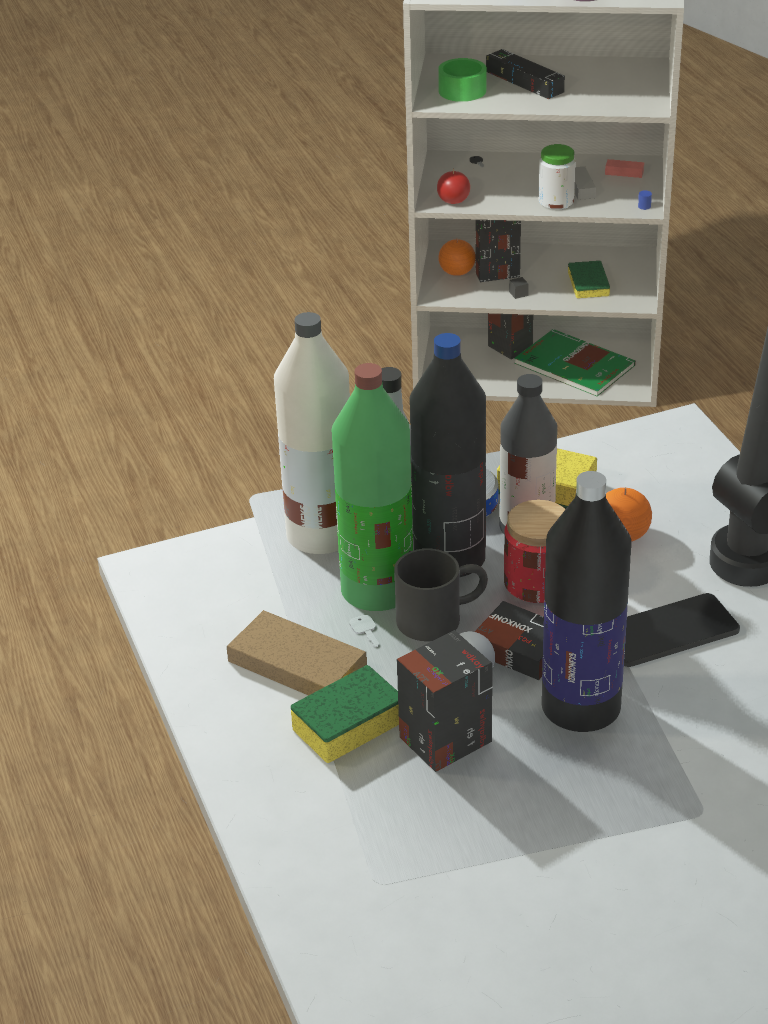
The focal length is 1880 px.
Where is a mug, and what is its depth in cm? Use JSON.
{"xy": [431, 593], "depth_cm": 213.7}
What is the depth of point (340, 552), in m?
2.208
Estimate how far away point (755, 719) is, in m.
2.064
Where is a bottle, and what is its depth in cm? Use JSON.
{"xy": [585, 610], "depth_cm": 195.0}
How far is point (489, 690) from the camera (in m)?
1.998
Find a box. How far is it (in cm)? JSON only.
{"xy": [293, 654], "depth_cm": 213.3}
